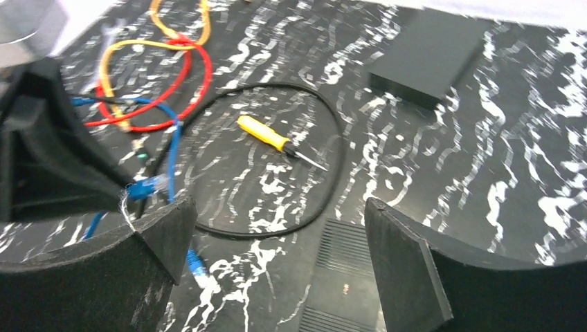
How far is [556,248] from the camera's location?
287mm

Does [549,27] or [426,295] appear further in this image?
[549,27]

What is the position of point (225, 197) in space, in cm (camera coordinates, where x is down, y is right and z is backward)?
(3.6, -8.7, -37.9)

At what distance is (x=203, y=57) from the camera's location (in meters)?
0.524

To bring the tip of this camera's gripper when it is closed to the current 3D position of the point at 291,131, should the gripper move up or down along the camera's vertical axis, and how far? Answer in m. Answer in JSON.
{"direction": "up", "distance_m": 0.070}

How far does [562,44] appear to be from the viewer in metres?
0.403

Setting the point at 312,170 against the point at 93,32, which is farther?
the point at 93,32

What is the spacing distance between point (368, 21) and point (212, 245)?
42.4cm

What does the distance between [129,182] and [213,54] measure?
0.351m

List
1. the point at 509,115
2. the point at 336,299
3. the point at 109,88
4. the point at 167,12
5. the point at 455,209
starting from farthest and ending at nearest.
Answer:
the point at 167,12 > the point at 109,88 > the point at 509,115 > the point at 455,209 > the point at 336,299

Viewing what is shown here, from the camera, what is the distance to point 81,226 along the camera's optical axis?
0.395m

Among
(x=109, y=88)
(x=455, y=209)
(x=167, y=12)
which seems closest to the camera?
(x=455, y=209)

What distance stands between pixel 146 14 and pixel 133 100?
251 millimetres

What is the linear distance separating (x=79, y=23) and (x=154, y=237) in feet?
2.602

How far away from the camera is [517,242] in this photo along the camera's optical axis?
29.5 cm

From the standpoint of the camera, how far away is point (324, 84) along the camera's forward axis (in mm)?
443

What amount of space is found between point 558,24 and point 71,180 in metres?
0.604

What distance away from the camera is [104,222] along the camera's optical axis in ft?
1.285

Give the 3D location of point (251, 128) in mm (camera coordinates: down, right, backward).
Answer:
(-55, -57, -407)

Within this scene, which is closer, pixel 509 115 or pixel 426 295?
pixel 426 295

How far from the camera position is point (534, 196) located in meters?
0.314

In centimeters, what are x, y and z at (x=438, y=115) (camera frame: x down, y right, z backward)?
(-6.8, 18.5, -38.3)

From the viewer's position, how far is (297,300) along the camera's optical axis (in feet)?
1.000

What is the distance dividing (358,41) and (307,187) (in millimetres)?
264

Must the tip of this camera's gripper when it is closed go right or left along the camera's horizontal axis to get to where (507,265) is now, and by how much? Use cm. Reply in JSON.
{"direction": "right", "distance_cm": 5.5}

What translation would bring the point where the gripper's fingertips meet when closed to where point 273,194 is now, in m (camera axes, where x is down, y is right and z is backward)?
(0.014, -0.017, -0.219)

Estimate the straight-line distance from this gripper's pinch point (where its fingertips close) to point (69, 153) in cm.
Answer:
14.4
